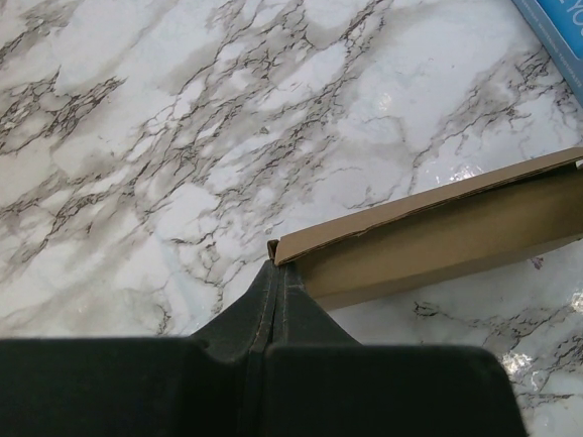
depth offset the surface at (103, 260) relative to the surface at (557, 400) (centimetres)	6
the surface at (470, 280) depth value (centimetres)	22
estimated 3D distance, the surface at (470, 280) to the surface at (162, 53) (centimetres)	26
